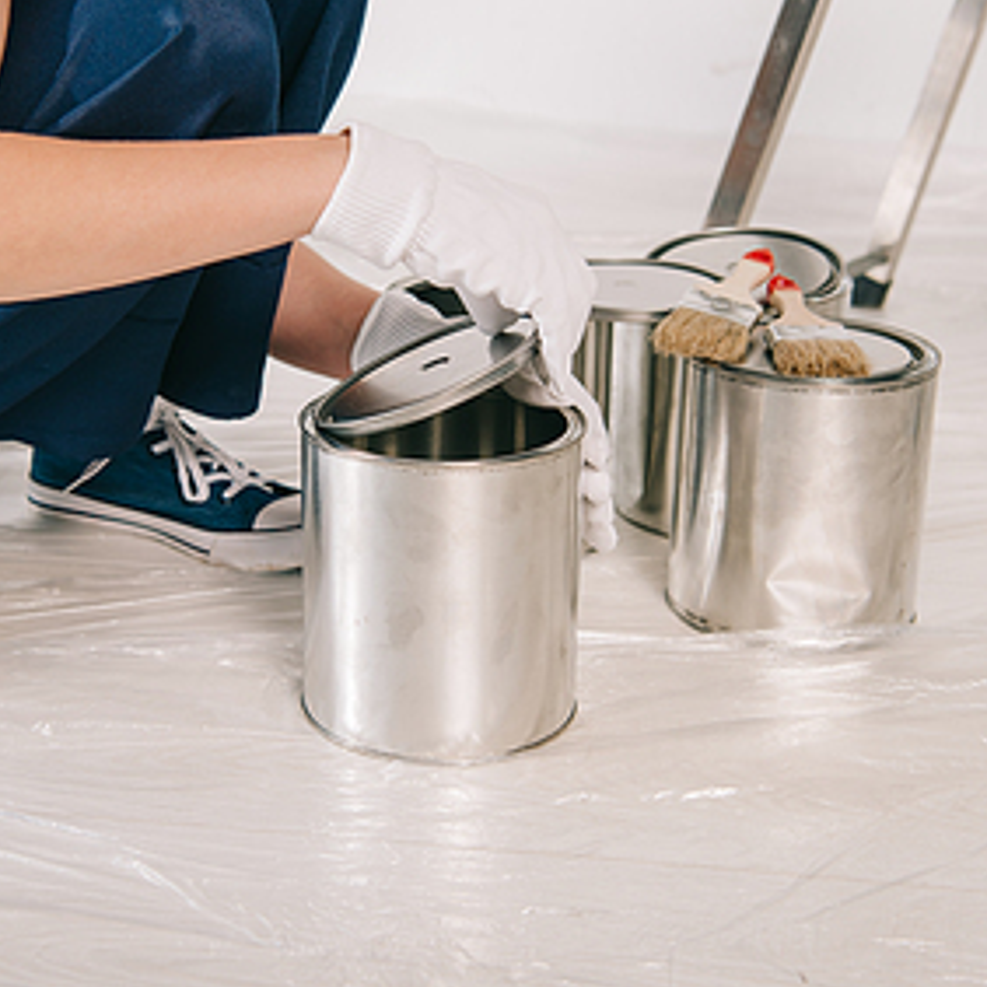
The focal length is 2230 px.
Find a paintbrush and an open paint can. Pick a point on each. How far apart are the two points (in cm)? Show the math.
Paintbrush: pixel (719, 313), depth ≈ 149.1 cm
Open paint can: pixel (439, 554), depth ≈ 129.0 cm
Gap in the image plane ≈ 24.5 cm
Depth gap = 149.1 - 129.0 = 20.1 cm
Total distance = √(gap in the image plane² + depth gap²) = √(24.5² + 20.1²) = 31.7 cm
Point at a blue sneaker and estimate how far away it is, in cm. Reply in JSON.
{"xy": [180, 498], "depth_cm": 162.1}
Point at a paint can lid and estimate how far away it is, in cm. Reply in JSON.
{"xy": [428, 379], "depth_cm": 137.3}
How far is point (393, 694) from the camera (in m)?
1.326
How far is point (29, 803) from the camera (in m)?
1.296
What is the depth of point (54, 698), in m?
1.404
